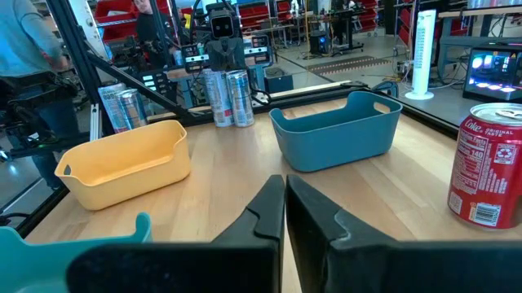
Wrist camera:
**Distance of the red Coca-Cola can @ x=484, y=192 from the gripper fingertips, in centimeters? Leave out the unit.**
26.0

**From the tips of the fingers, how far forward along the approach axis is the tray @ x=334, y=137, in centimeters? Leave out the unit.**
28.3

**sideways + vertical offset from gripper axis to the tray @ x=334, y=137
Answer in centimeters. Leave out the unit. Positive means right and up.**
+10.2, -7.3

